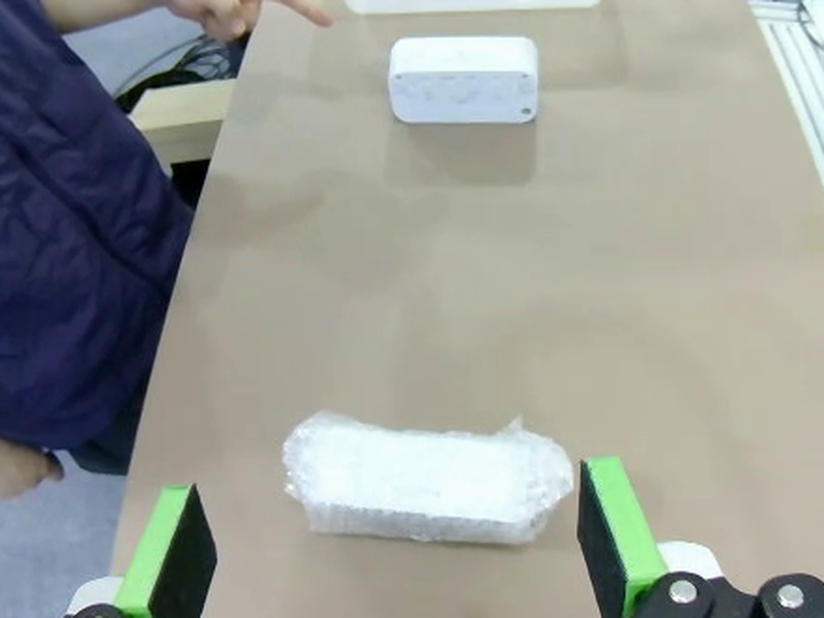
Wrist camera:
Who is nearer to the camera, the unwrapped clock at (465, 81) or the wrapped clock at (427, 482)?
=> The wrapped clock.
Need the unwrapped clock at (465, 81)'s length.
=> Approx. 13.4 centimeters.
